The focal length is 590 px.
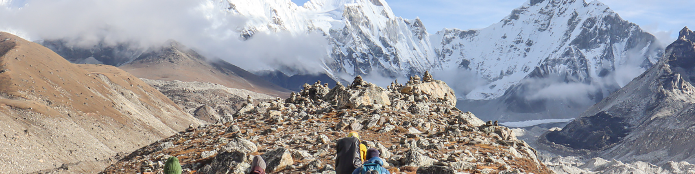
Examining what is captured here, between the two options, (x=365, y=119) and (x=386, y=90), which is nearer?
(x=365, y=119)

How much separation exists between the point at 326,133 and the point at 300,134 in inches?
70.9

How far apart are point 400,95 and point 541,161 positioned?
16.3m

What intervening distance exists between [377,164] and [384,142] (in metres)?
20.0

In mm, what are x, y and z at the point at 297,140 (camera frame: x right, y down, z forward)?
(-2915, 3172, 35392)

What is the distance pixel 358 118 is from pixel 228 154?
14062mm

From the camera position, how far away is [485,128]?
44.1 metres

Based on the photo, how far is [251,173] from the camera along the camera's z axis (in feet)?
51.5

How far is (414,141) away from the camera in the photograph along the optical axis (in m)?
33.6

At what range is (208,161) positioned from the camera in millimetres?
30855

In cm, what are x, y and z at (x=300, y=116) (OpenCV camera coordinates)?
(-348, 219, 4476)

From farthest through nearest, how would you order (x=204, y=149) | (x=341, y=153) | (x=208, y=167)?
1. (x=204, y=149)
2. (x=208, y=167)
3. (x=341, y=153)

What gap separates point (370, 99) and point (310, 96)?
11710mm

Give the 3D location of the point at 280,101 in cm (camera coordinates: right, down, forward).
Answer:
(-582, 129, 5234)

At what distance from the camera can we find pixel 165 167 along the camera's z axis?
14.6 metres

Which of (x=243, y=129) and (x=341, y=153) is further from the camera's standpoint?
(x=243, y=129)

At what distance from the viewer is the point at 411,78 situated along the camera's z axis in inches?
2585

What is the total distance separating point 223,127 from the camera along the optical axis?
44727mm

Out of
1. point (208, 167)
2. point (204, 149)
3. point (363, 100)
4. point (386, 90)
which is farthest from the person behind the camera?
point (386, 90)

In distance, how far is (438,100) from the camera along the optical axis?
60.1 m

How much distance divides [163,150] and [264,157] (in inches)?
440

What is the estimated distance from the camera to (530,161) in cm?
3507

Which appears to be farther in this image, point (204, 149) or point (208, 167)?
point (204, 149)
